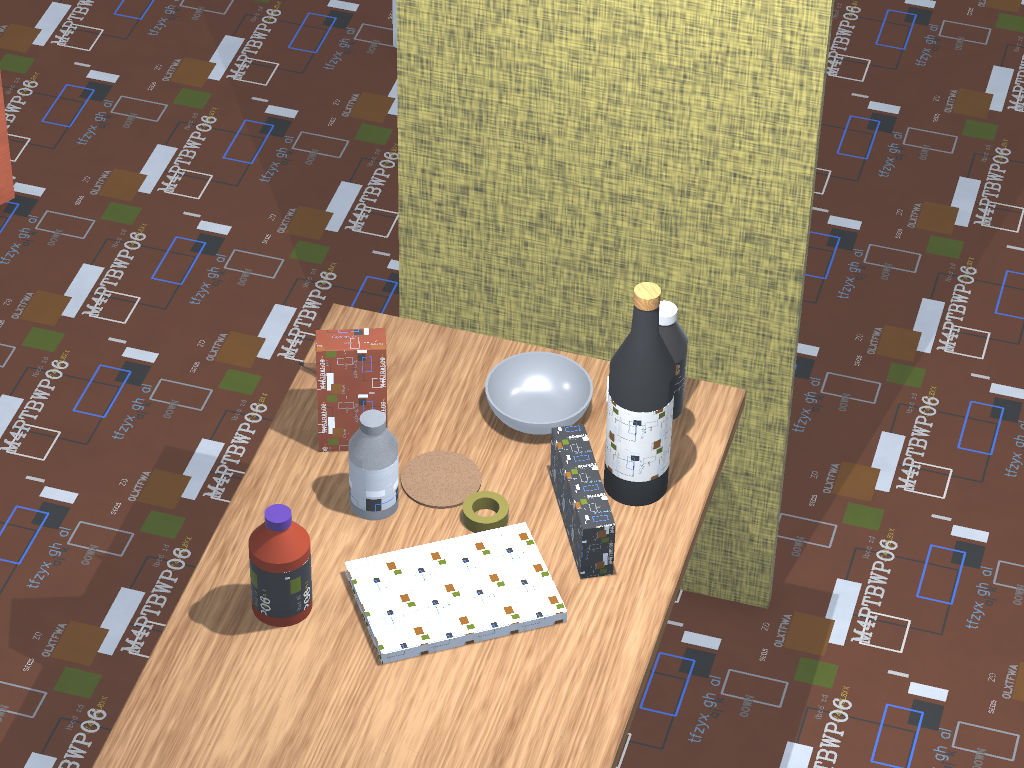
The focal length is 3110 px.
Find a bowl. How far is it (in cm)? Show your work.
Pixel: (538, 391)
Edge pixels: (486, 393), (592, 393)
Size in the image = 592 − 486 = 106 px
Physical size ≈ 12.8 cm
Distance = focal length × physical size / size in the image = 3110 × 12.8 / 106 = 375.5 cm
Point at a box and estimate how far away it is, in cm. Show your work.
Pixel: (582, 501)
Edge pixels: (560, 427), (604, 575)
Size in the image = √((604 − 560)² + (575 − 427)²) = 154 px
Physical size ≈ 18.6 cm
Distance = focal length × physical size / size in the image = 3110 × 18.6 / 154 = 375.6 cm
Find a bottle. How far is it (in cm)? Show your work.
Pixel: (640, 408)
Edge pixels: (608, 392), (673, 395)
Size in the image = √((673 − 608)² + (395 − 392)²) = 65 px
Physical size ≈ 7.4 cm
Distance = focal length × physical size / size in the image = 3110 × 7.4 / 65 = 354.1 cm
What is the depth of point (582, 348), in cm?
425.3
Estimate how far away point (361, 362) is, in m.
3.624
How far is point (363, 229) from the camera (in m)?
5.097
